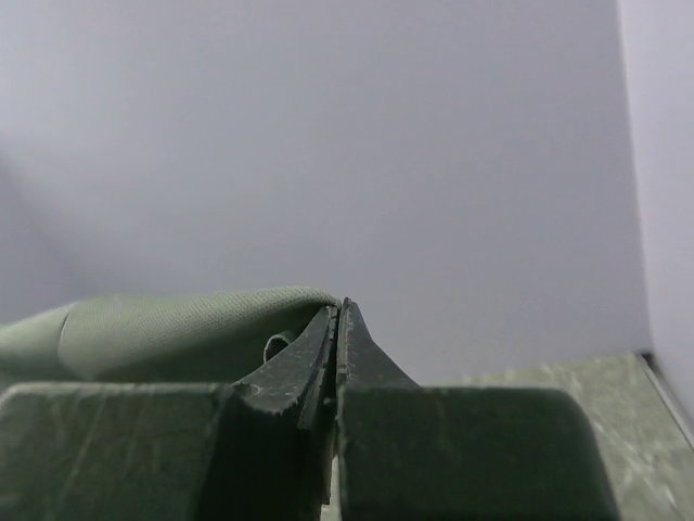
[request] What's the depth to point 157,60 in cm?
[reply] Looks like 74.0 centimeters.
[request] what is distance of point 182,205 to the camera
I need it in cm.
[reply] I'd estimate 86.9 centimeters.
[request] Which one is deeper in the image, point 245,168 or point 82,216?
[reply] It would be point 82,216.
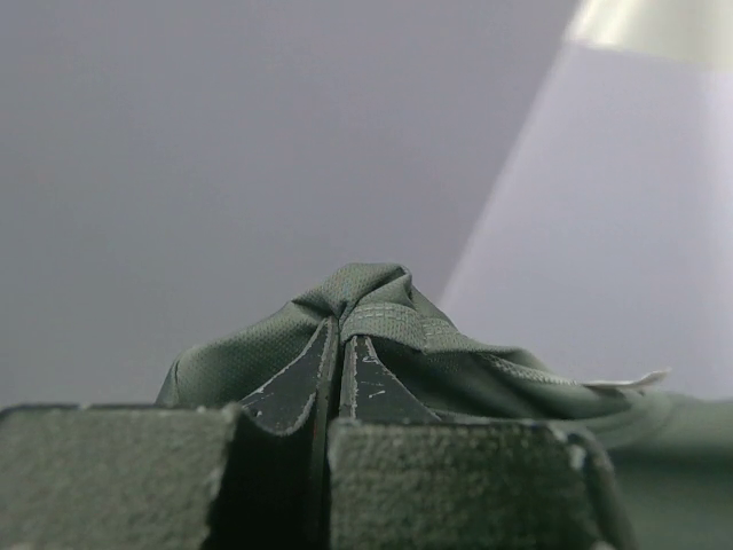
[request] What's the depth to point 69,18 in cm?
[reply] Looks like 44.4 centimeters.
[request] what is distance of point 212,334 to the camera
I need it in cm.
[reply] I'd estimate 74.6 centimeters.
[request] Which one is deeper in the image, point 227,206 or point 580,213?
[reply] It would be point 580,213.
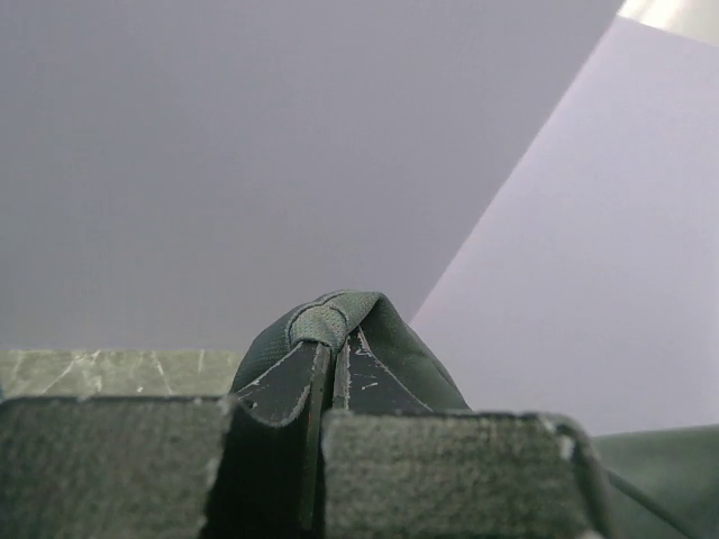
[request] What's the depth to point 609,343 in cm?
[reply] Looks like 76.1 centimeters.
[request] what is distance of point 469,49 to the camera
I need it in cm.
[reply] I'd estimate 70.8 centimeters.
[request] Which one is deeper in the image, point 520,98 or point 137,217?
[reply] It would be point 520,98.
